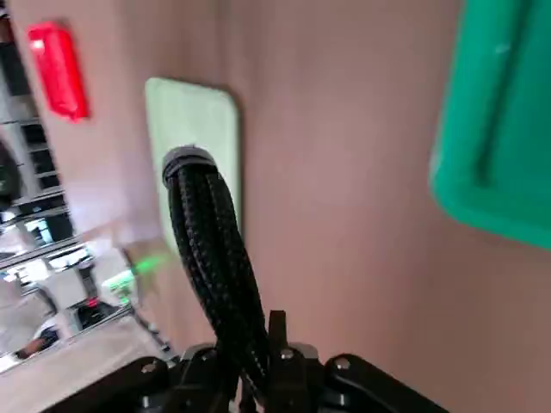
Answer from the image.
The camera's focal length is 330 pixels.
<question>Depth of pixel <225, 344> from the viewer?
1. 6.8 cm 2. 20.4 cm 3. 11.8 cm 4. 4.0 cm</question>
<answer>3.</answer>
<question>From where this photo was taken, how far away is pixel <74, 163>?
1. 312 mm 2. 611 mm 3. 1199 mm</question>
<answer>3.</answer>
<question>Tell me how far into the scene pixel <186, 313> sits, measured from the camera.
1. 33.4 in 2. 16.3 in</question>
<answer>1.</answer>
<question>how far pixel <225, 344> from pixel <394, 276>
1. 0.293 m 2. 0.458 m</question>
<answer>1.</answer>
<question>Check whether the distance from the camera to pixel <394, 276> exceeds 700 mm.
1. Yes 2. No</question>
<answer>2.</answer>
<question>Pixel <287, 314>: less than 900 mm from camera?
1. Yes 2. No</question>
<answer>1.</answer>
